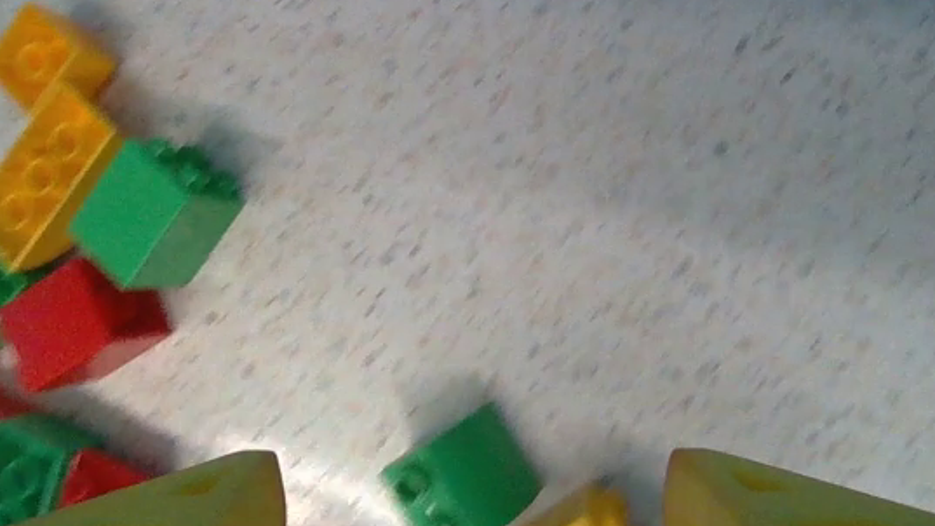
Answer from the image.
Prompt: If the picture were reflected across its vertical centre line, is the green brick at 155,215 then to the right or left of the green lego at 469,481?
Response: Right.

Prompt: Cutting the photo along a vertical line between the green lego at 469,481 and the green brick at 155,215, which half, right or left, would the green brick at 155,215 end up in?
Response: Left.

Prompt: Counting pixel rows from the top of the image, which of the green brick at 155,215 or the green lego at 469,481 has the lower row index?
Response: The green brick.

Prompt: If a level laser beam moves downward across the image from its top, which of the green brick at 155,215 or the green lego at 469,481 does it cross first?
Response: The green brick.

